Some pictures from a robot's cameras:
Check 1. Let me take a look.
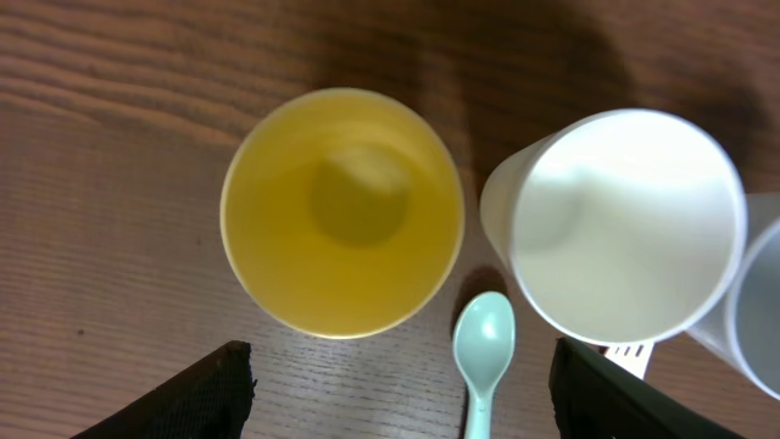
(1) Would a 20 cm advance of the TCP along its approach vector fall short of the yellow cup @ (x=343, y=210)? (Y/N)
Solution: N
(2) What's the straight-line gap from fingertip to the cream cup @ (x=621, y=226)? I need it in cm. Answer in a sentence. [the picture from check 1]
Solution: The straight-line distance between the gripper tips and the cream cup @ (x=621, y=226) is 13.2 cm.
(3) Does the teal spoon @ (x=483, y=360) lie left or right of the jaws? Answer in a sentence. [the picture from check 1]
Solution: The teal spoon @ (x=483, y=360) is positioned to the gripper's right.
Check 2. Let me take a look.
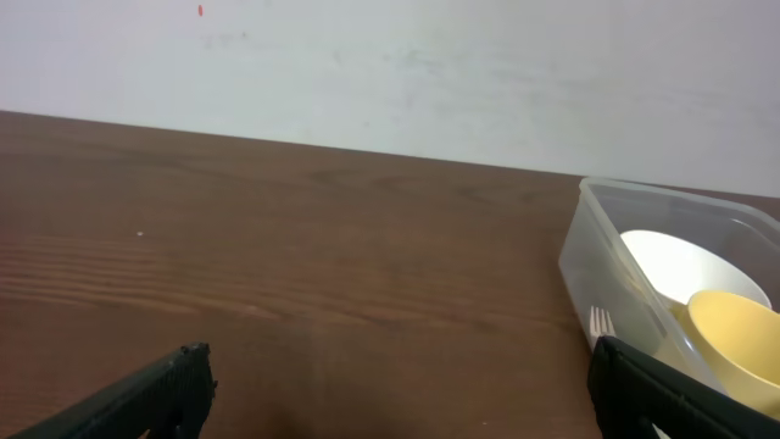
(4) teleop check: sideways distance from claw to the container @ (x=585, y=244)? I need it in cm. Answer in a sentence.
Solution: Taken left-right from the claw, the container @ (x=585, y=244) is located 17.3 cm right.
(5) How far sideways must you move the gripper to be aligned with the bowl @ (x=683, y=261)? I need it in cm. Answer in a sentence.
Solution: With respect to the gripper tips, the lateral displacement of the bowl @ (x=683, y=261) is 27.8 cm right.
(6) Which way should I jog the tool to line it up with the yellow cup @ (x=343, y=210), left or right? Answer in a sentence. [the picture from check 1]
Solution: To grasp the yellow cup @ (x=343, y=210), the jaws have to slide left.
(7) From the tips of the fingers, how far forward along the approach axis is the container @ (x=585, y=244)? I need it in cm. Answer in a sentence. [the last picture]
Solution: The forward offset of the container @ (x=585, y=244) from the gripper's fingertips along the approach axis is 23.7 cm.
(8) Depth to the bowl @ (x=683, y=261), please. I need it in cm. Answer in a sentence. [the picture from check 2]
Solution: The bowl @ (x=683, y=261) sits 37.5 cm from the camera.
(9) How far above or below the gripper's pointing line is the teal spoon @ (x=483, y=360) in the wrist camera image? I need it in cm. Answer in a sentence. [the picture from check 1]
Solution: The TCP, moving up or down in the tool frame to center on the teal spoon @ (x=483, y=360), needs to go 8.7 cm down.
